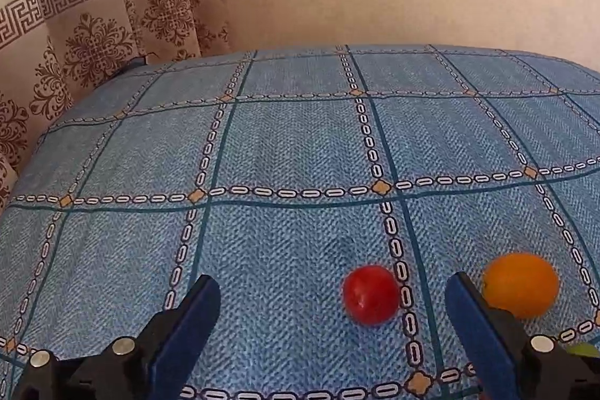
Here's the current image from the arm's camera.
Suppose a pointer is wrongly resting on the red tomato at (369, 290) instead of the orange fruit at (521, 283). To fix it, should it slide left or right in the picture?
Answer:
right
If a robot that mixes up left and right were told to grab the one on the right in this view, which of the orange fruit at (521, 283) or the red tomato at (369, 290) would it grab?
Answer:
the red tomato
